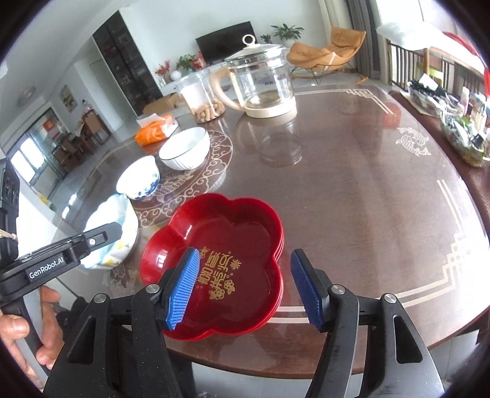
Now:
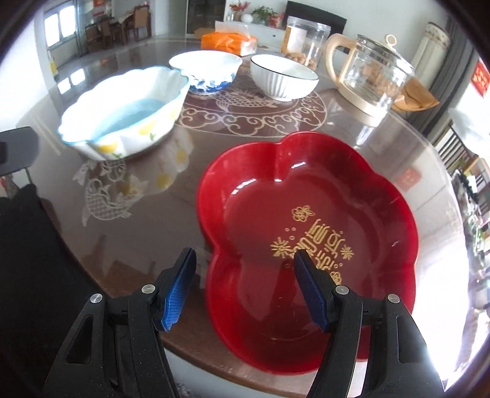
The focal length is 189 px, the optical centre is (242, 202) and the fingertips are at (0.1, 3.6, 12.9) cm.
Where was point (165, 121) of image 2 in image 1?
[128, 234]
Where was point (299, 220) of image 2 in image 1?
[201, 258]
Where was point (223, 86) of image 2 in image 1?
[155, 184]
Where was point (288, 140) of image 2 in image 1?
[174, 218]
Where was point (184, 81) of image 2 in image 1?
[128, 202]
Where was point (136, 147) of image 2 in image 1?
[123, 255]
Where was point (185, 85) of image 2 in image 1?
[128, 205]
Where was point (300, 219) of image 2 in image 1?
[201, 257]
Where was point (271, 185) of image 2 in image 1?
[183, 246]
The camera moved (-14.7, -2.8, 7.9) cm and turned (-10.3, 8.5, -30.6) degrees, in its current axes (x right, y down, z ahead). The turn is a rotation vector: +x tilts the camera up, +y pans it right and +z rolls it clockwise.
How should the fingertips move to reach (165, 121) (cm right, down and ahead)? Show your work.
Same point in image 1: (128, 234)
Lens distortion: too large to triangulate
Depth by eye ≈ 16.7 cm
Right of the camera ≈ -7.8 cm
Down from the camera ≈ -8.2 cm
Offset = (right, down, depth) − fingertips = (-7.8, -8.2, 16.7) − (0.1, 3.6, 12.9) = (-7.9, -11.8, 3.8) cm
Between the fingers? no
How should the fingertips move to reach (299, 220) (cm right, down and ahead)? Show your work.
Same point in image 1: (201, 258)
Lens distortion: small
Without the rotation = (201, 258) rotated by (10.3, -8.5, 30.6) degrees = (158, 189)
Shift in x = 158 − 299 = -141 px
Pixels from centre = 158 − 242 = -84 px
Depth = (focal length × move right − pixels from centre × move ahead) ÷ shift = (189 × (-14.7) − (-84) × 7.9) ÷ (-141) = (-2778.3 − (-663.6)) ÷ (-141) = -2114.7 ÷ (-141) = 15.0 cm
Right of the camera ≈ 4.7 cm
Down from the camera ≈ 1.5 cm
Offset = (right, down, depth) − fingertips = (4.7, 1.5, 15.0) − (0.1, 3.6, 12.9) = (4.6, -2.1, 2.1) cm
Between the fingers? no
